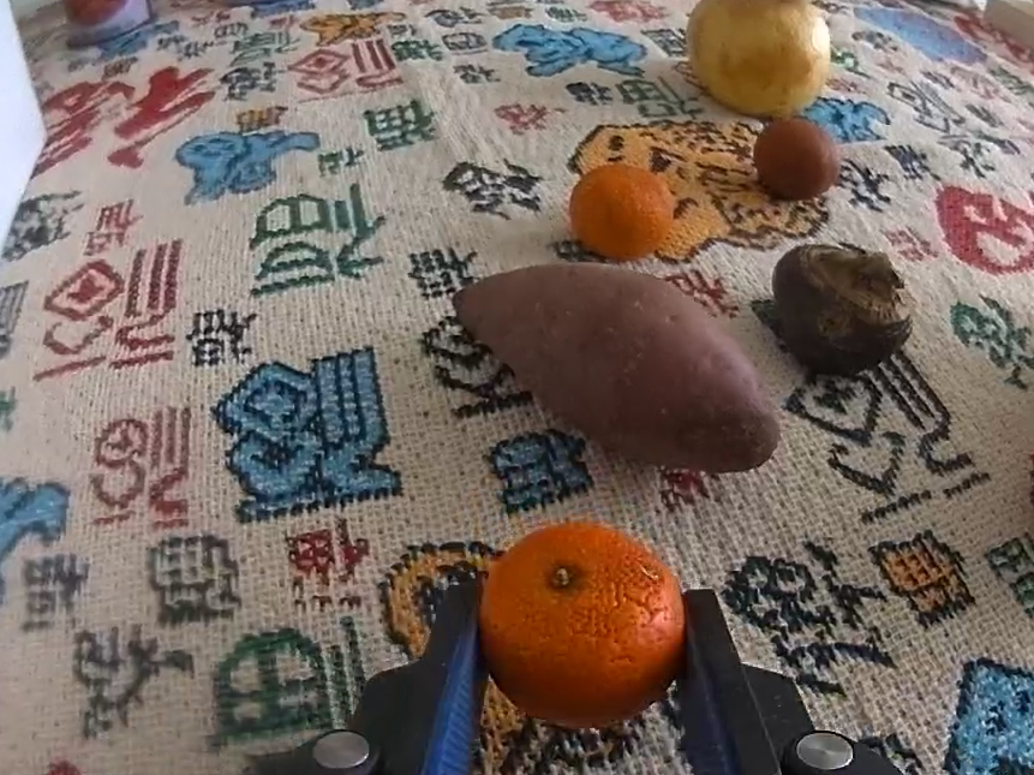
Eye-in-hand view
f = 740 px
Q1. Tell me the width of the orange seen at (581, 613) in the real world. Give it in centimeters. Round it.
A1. 3 centimeters

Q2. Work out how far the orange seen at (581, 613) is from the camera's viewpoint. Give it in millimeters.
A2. 108 millimeters

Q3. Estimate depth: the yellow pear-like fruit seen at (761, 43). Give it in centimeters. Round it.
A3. 27 centimeters

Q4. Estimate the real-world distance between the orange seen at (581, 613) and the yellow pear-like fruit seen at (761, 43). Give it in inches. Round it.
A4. 10 inches

